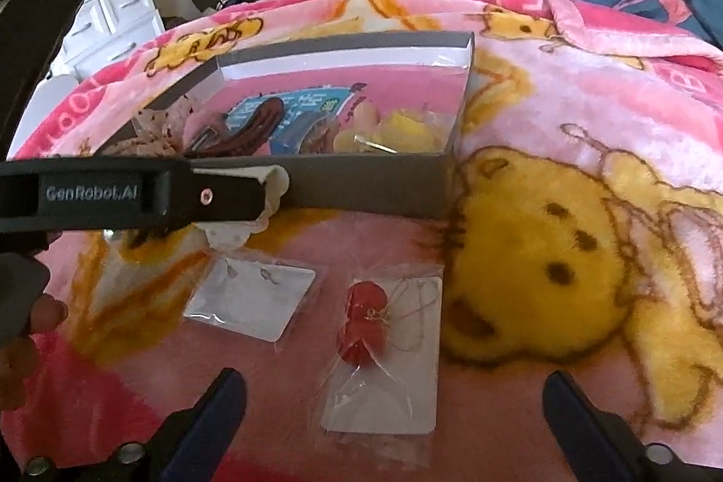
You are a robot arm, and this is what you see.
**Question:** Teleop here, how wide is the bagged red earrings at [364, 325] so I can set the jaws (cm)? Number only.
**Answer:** 3.6

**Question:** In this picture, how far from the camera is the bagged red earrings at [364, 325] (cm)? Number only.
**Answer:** 13.8

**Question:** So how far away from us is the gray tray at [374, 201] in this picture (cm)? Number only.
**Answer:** 19.8

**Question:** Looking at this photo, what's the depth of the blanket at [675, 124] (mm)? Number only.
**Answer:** 228

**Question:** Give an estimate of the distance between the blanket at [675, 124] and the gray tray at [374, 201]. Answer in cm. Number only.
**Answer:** 25.4

